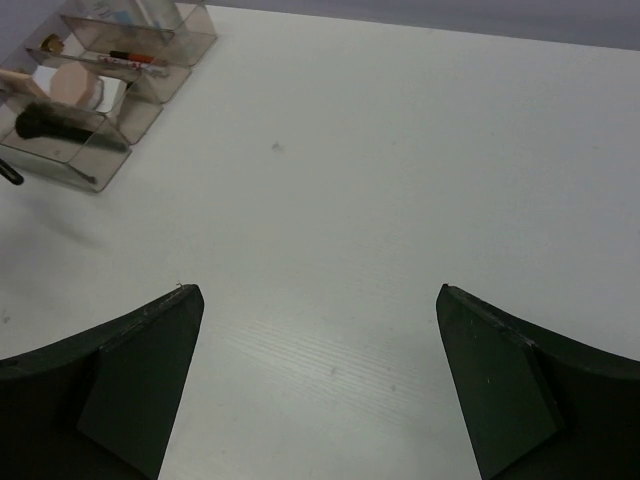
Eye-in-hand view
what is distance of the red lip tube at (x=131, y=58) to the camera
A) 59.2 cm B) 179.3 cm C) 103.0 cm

A

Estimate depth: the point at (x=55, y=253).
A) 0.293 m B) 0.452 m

B

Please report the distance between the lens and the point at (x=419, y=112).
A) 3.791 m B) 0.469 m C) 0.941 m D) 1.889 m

B

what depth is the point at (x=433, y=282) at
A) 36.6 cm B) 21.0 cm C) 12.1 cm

A

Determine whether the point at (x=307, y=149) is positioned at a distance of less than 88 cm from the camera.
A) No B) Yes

B

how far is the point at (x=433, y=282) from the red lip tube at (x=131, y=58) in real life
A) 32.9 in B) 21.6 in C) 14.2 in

B

